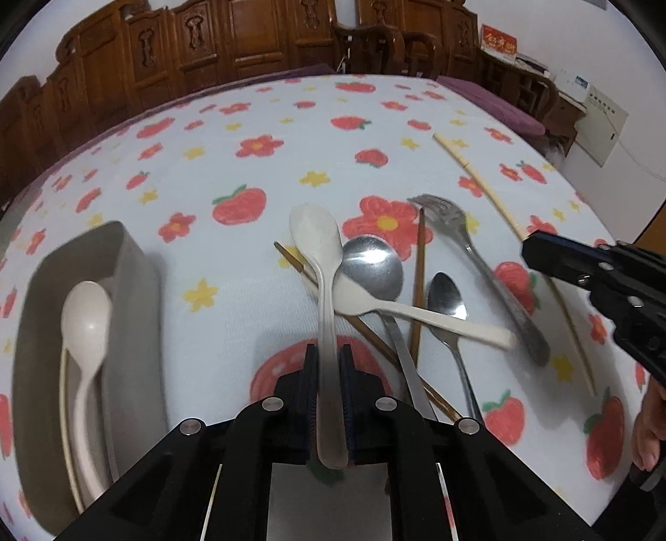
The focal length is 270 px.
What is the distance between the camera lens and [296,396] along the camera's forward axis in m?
0.084

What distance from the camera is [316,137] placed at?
0.959 feet

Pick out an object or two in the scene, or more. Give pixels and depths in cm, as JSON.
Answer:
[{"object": "grey tray", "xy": [134, 303], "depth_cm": 12.5}, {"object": "white spoon", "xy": [323, 286], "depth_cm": 14.4}]

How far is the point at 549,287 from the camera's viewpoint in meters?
0.177

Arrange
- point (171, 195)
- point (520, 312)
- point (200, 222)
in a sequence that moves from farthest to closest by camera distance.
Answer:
1. point (171, 195)
2. point (200, 222)
3. point (520, 312)

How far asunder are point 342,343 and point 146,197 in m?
0.259

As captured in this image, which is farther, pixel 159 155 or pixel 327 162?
pixel 159 155

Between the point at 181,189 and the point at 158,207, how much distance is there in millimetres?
31

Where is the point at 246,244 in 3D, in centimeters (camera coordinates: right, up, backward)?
(-6.5, 2.0, -19.4)

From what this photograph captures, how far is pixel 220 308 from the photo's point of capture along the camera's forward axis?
0.163 metres

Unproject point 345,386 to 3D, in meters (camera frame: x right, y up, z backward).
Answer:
(0.005, -0.042, -0.090)

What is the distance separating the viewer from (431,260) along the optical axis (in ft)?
0.619

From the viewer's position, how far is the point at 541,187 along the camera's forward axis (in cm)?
26.9

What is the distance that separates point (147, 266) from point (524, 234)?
1.057ft

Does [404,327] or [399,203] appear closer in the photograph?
[404,327]

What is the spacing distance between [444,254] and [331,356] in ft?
0.404

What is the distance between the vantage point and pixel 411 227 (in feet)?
0.679

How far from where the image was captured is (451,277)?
7.10 inches
